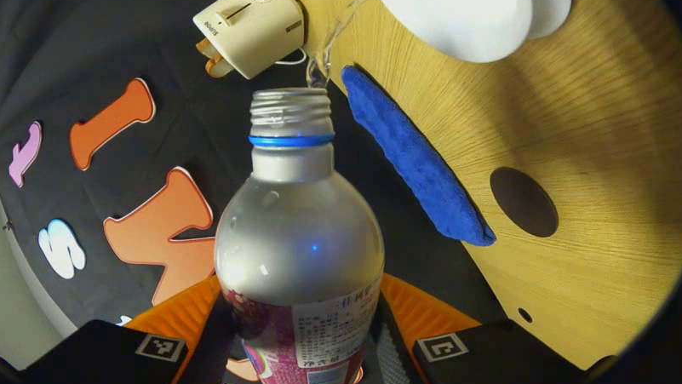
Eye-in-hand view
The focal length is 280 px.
Question: The point at (x=335, y=283) — depth? In cm, please.
Answer: 8.2 cm

Question: Estimate how far from the lens the point at (x=381, y=128) is. In cm, please.
Answer: 42.3 cm

Question: In this picture, how far from the camera is the point at (x=432, y=74)? In cm, please.
Answer: 22.9 cm

Question: please estimate depth for the point at (x=293, y=134)
In cm, please.
Answer: 8.1 cm

Question: Checking: how far is the point at (x=432, y=74) from the point at (x=293, y=134)? In cm, please.
Answer: 21.0 cm

Question: For the point at (x=277, y=2) and the point at (x=426, y=266), which is farther from the camera?
Answer: the point at (x=426, y=266)

